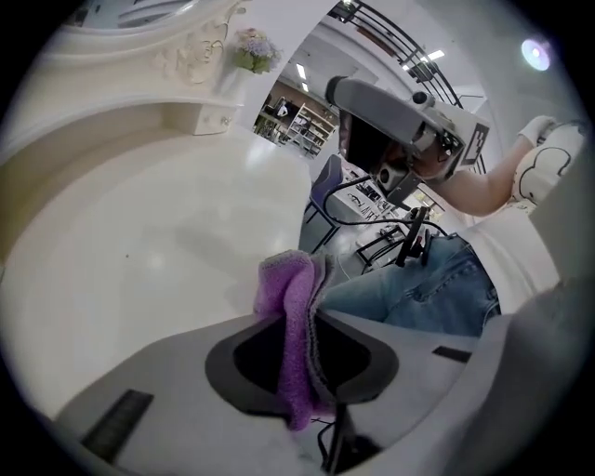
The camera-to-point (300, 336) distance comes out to 0.085 m.
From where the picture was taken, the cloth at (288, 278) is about 0.108 m away.
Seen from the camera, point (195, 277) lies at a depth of 0.103 m.
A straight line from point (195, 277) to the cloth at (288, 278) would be 0.082 m long.
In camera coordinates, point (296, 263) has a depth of 0.109 m.
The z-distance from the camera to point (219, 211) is 0.161 m.
